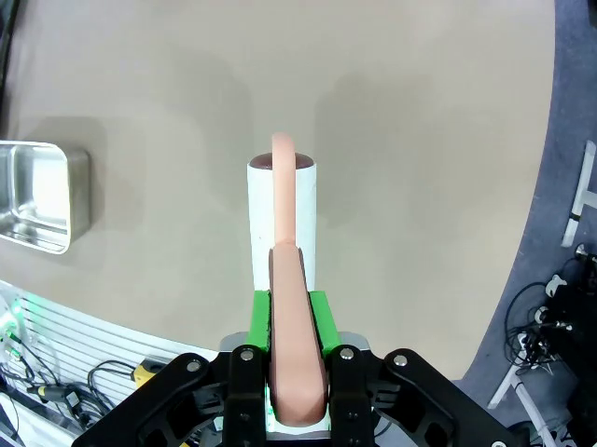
- Estimate the distance between the camera and the point at (467,29).
Options: 128 millimetres | 1351 millimetres | 280 millimetres | 615 millimetres
- 280 millimetres
- Say whether the point at (386,238) sits closer to the lens than the point at (322,305) does.
Options: No | Yes
- No
- So how far is the point at (219,114) from the point at (490,89)?
Options: 428 millimetres | 642 millimetres | 286 millimetres | 963 millimetres
- 286 millimetres
- Depth of the point at (512,146) from the viewer?
Options: 313 millimetres | 36 millimetres | 74 millimetres | 153 millimetres
- 313 millimetres
- How far from the camera would you say the point at (219,114) is?
Options: 213 millimetres | 325 millimetres
- 325 millimetres
- Estimate, in the real 3D scene, the distance from the point at (467,29) to the point at (386,238).
Options: 637 millimetres | 246 millimetres | 396 millimetres | 153 millimetres
- 246 millimetres
